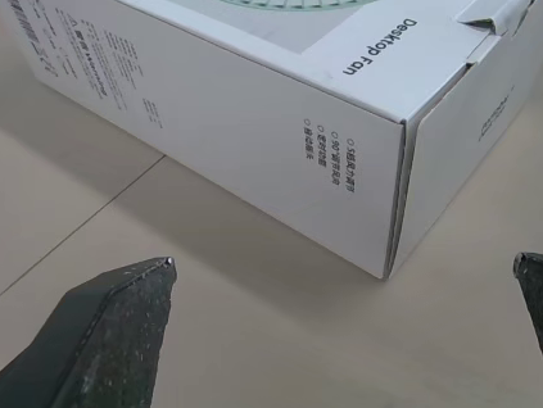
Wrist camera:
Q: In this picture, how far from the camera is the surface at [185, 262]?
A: ~219 millimetres
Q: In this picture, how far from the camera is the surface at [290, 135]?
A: ~186 millimetres
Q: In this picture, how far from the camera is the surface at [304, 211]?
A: ~211 millimetres
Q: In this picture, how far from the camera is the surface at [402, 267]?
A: ~208 millimetres
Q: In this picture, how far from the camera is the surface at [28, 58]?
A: ~309 millimetres
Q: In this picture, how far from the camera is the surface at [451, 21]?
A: ~179 millimetres
